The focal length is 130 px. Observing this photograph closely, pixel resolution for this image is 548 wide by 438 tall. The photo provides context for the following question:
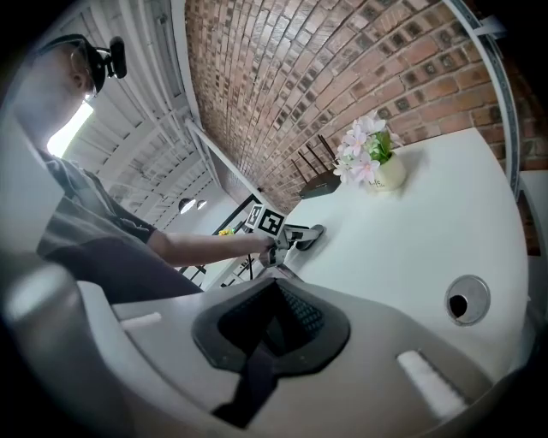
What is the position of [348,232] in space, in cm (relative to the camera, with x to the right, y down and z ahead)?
(18.6, 4.5, 31.0)

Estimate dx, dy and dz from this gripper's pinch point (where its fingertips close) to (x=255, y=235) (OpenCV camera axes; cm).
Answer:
(-5.1, 0.2, 23.0)

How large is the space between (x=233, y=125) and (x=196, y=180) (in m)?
3.37

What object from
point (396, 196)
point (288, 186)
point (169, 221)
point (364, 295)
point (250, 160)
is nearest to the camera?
point (364, 295)

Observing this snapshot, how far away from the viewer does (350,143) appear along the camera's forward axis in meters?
0.26

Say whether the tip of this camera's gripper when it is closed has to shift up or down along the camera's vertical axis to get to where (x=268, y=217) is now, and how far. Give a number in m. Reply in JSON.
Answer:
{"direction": "up", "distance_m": 0.047}

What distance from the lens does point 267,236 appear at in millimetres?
335

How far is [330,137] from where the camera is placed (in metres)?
0.59

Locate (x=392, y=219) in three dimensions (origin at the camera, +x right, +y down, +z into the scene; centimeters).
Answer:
(25.3, 1.0, 22.8)

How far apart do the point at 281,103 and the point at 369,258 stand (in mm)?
848

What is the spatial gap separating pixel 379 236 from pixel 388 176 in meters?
0.17

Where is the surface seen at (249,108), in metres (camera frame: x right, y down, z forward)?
(-0.210, -0.807, 0.797)

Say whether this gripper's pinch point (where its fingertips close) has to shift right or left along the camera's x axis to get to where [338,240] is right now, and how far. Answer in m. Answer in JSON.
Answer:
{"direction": "right", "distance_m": 0.168}

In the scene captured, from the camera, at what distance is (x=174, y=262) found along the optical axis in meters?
0.26

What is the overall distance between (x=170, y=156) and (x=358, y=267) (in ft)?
11.86

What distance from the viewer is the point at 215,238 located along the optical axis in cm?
32.0

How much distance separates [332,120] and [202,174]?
4.33 meters

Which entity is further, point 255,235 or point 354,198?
point 354,198

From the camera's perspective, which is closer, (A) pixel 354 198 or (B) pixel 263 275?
(A) pixel 354 198

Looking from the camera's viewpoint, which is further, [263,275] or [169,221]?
[169,221]

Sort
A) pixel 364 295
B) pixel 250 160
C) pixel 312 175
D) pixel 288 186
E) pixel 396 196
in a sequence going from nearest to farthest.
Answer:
1. pixel 364 295
2. pixel 396 196
3. pixel 312 175
4. pixel 288 186
5. pixel 250 160

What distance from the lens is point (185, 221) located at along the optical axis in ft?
12.00

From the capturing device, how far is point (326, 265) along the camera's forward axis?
0.29m

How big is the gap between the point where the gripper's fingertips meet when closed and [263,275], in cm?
208.0

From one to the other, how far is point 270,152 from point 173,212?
4248mm

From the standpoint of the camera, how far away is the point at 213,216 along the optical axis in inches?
154.04

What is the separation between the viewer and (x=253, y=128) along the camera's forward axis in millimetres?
973
